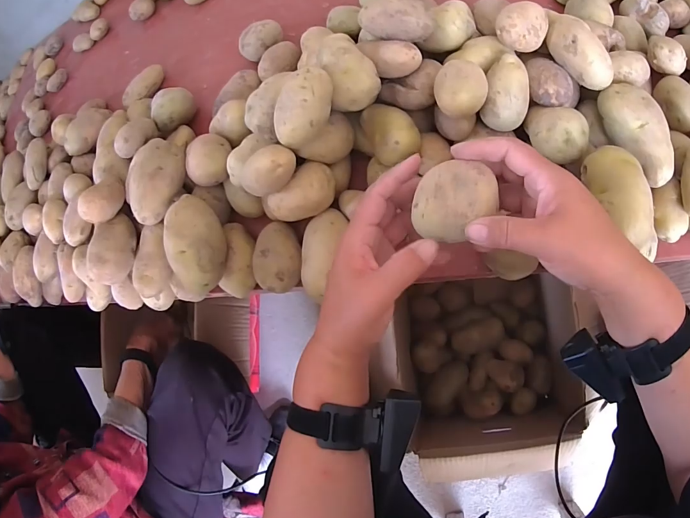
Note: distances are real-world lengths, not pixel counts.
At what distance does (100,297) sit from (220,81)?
0.345 m

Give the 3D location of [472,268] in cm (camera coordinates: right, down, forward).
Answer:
(12.8, 1.0, 38.4)

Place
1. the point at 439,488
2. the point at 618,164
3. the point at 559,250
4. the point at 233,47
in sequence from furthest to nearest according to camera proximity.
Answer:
1. the point at 439,488
2. the point at 233,47
3. the point at 618,164
4. the point at 559,250

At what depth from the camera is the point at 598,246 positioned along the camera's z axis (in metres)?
0.211

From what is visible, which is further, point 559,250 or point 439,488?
point 439,488

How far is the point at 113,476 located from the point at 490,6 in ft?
2.345

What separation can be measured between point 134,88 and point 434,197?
521mm

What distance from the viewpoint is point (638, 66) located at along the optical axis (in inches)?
11.43

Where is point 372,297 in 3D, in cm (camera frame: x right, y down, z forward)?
(1.9, 2.7, 27.2)

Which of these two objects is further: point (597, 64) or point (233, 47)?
point (233, 47)

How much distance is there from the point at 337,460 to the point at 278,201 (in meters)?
0.242

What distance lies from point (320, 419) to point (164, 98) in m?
0.440

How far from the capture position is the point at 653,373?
0.213 metres

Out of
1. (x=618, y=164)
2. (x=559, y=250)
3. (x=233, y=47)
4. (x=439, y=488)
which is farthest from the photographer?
(x=439, y=488)

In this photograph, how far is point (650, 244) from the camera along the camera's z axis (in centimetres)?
30.3

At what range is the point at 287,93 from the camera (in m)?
0.316

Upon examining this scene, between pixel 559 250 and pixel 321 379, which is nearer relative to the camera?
pixel 559 250

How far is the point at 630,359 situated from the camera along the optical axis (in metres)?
0.227

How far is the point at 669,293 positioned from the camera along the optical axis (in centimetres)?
19.9

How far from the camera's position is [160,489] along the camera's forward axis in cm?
47.1

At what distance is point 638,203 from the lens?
0.831 feet

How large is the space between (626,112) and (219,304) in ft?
2.177

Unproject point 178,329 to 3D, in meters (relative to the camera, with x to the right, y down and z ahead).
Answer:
(-0.298, 0.120, 0.646)
